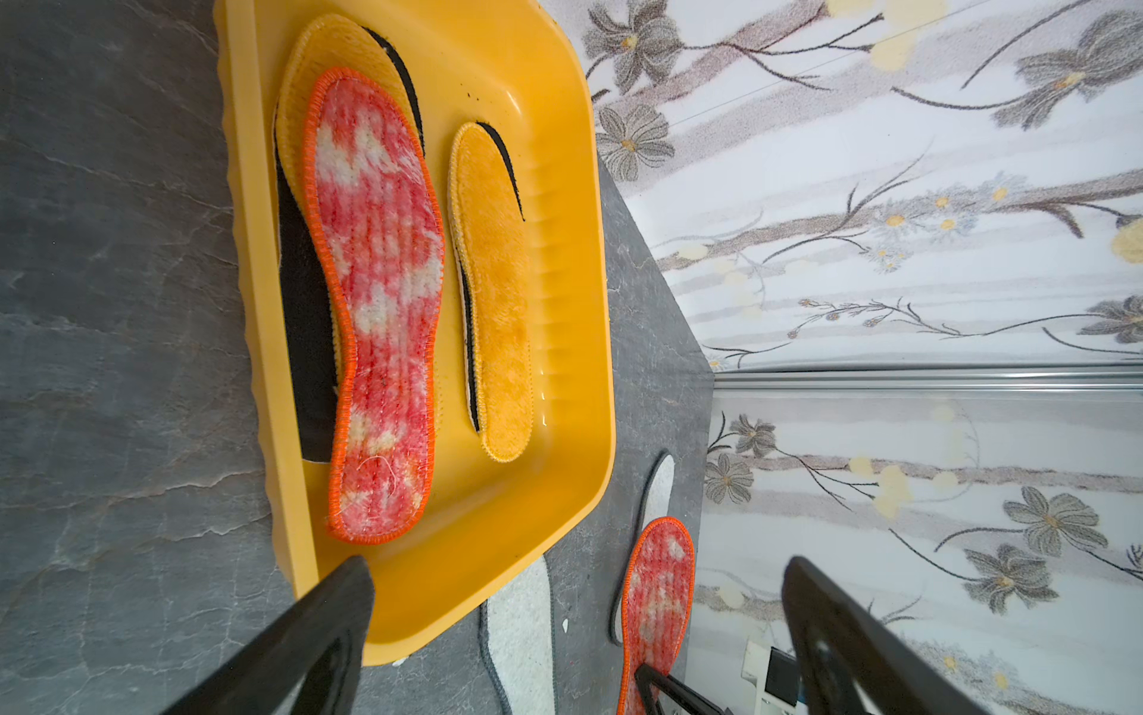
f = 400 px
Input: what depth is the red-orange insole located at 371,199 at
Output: 20.9 cm
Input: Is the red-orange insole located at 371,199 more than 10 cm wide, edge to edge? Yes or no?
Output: no
